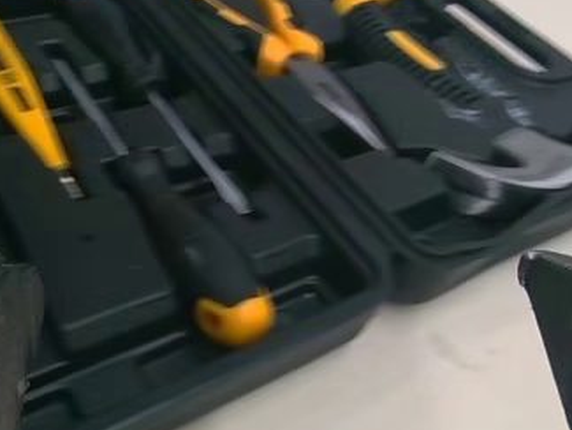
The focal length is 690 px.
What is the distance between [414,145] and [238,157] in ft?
0.24

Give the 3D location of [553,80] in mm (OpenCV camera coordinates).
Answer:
(132, -67, 350)

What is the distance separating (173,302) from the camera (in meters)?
0.22

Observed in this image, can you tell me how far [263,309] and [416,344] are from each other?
63 mm

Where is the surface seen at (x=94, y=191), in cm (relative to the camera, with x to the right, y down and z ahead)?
(-6.8, -0.8, 24.0)

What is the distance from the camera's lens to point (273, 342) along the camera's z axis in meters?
0.20

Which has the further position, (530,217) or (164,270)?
(530,217)

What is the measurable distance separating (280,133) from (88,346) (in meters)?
0.12

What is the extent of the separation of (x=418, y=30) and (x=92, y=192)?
210 millimetres

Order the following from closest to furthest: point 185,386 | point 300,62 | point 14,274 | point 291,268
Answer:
point 14,274, point 185,386, point 291,268, point 300,62

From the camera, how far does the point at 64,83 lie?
279 mm

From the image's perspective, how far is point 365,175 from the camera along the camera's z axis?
268mm

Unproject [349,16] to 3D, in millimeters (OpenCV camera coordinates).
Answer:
(32, -101, 353)

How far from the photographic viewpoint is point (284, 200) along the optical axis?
0.26 metres

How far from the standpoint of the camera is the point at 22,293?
0.301 feet

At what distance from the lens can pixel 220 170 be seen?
0.27 meters

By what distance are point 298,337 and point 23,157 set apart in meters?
0.12

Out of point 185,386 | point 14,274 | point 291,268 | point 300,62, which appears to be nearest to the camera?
point 14,274

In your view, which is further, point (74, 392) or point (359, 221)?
point (359, 221)

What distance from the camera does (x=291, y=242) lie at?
0.24 meters

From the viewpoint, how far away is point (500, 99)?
1.068 ft

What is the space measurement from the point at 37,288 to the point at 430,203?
192 millimetres

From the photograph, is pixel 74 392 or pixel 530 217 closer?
pixel 74 392
